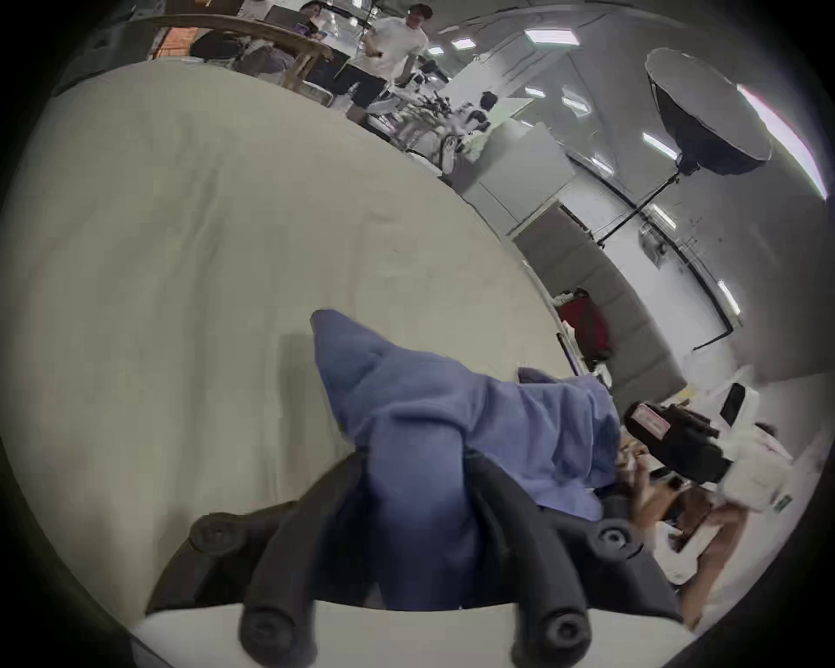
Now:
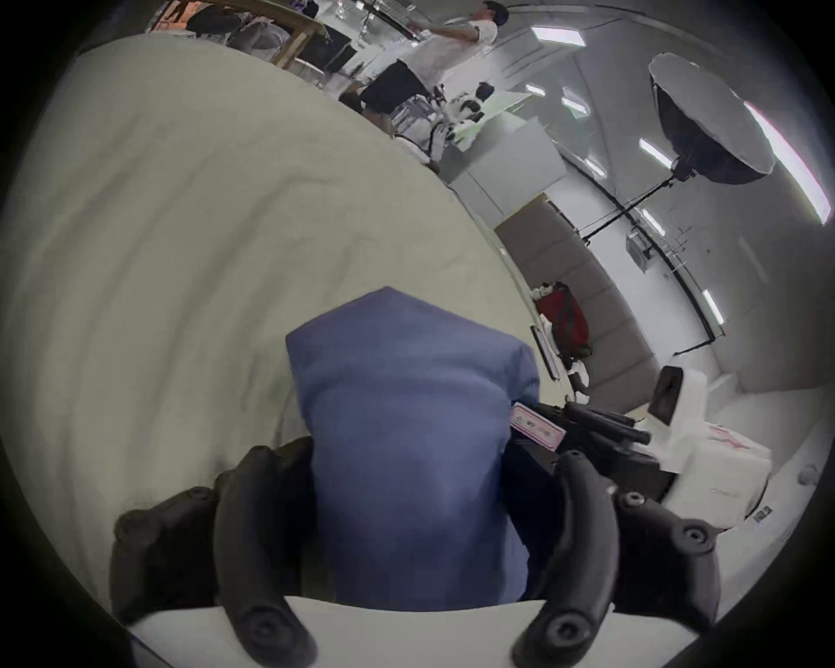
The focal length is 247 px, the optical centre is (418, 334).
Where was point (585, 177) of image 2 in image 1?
[593, 176]
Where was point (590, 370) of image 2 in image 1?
[612, 371]
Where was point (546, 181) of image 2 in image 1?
[556, 185]
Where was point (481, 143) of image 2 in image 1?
[490, 153]
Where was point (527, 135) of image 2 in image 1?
[534, 140]
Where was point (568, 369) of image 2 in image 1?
[591, 372]
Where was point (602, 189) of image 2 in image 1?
[611, 187]
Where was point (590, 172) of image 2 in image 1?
[597, 170]
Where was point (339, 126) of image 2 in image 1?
[372, 156]
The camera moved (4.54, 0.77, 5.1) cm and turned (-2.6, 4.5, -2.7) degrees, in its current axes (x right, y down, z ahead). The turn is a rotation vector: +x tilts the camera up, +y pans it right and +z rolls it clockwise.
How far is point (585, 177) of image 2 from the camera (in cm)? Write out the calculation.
Match in image 1: (593, 176)
Lens distortion: too large to triangulate
Depth by eye ≈ 543.6 cm
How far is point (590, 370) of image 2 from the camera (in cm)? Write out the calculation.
Match in image 1: (612, 371)
Lens distortion: too large to triangulate
Depth by eye ≈ 80.7 cm
